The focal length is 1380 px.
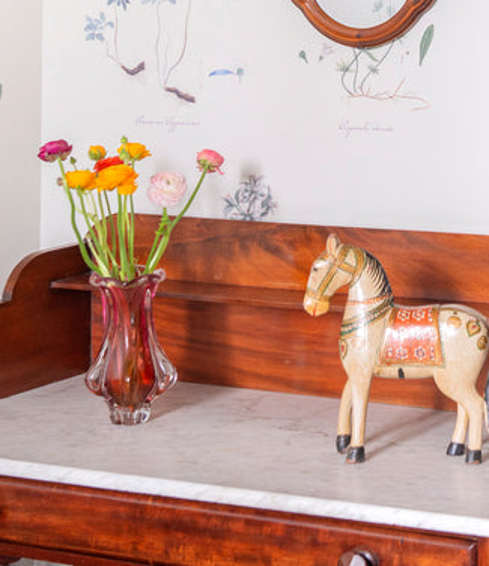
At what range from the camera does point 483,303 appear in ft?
6.79

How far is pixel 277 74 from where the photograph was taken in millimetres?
2257

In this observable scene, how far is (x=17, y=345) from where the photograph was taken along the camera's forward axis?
2.24 meters

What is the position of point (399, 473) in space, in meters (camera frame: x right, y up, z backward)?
(0.20, -0.24, -1.76)

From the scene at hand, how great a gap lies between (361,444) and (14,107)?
97cm

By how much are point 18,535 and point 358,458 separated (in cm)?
46

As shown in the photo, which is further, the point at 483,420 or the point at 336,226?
the point at 336,226

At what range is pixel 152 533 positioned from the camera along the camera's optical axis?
178 cm

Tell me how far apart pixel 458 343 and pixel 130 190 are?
1.87 feet

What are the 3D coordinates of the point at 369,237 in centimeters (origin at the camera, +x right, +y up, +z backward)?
(19, 7, -215)

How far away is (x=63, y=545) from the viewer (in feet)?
6.09

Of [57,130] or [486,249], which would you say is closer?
[486,249]

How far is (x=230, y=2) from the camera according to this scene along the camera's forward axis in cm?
228

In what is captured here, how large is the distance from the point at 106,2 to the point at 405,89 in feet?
1.93

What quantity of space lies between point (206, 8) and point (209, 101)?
16 cm

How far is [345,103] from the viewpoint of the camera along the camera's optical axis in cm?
220

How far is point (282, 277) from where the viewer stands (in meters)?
2.24

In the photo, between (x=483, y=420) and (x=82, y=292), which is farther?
(x=82, y=292)

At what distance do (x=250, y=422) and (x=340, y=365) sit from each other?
211 millimetres

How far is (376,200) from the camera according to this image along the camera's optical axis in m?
2.19

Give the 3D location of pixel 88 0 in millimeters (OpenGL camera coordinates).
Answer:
(-275, 494, -2423)
